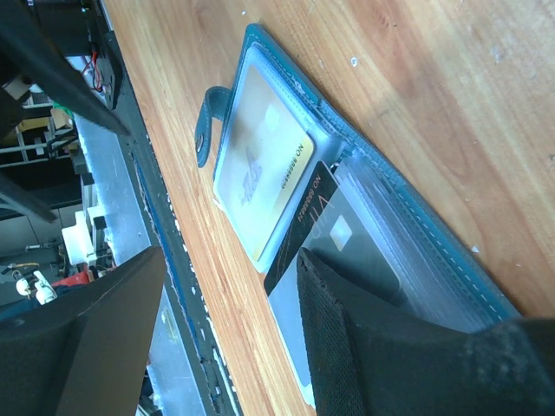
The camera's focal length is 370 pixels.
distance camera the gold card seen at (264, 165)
Around 16.8 cm.
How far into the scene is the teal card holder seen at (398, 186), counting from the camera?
Around 12.0 cm.
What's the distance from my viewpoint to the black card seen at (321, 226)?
Around 13.8 cm.
